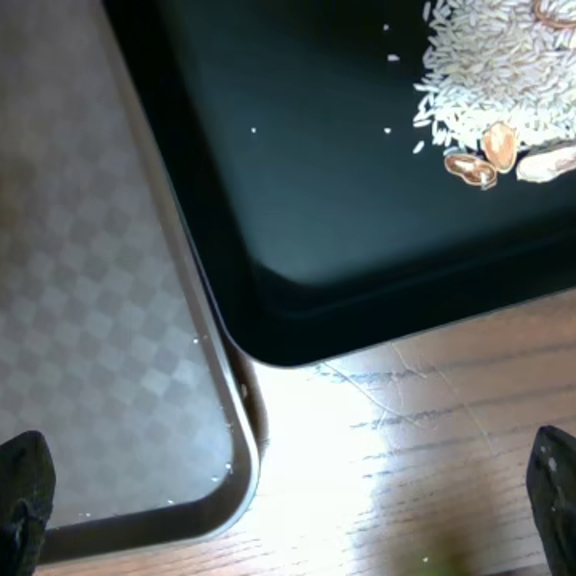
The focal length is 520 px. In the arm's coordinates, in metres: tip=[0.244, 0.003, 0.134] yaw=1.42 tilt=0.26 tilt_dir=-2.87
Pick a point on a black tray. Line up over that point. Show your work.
Black tray: at (357, 250)
Going straight down, the gripper lands at: (316, 303)
Offset right in the picture ≈ 0.018 m
Offset up in the picture ≈ 0.024 m
Picture right, in the arm's axes = (cos(yaw), sin(yaw)) = (cos(1.42), sin(1.42)) = (0.150, 0.989)
Picture up, in the arm's axes = (-sin(yaw), cos(yaw)) = (-0.989, 0.150)
Move = offset right × picture right + offset up × picture up = 0.018 × (0.150, 0.989) + 0.024 × (-0.989, 0.150) = (-0.021, 0.021) m
New position = tip + move = (0.244, 0.003) + (-0.021, 0.021) = (0.223, 0.024) m
Distance to move = √((-0.021)² + 0.021²) = 0.030 m
Already lined up (within 0.02 m)? 0.030 ≥ 0.02, so no
